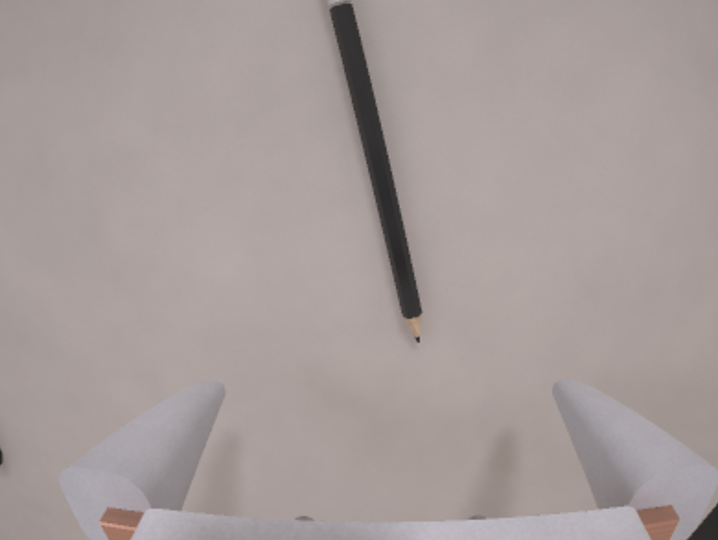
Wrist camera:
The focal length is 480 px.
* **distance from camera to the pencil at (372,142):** 5.9 inches
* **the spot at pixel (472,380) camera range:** 7.2 inches
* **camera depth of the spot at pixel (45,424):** 8.4 inches
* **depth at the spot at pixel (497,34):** 5.5 inches
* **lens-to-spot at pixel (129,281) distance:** 7.1 inches
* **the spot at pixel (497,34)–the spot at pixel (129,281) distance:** 6.4 inches
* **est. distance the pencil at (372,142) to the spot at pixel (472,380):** 3.9 inches
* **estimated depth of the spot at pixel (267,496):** 8.5 inches
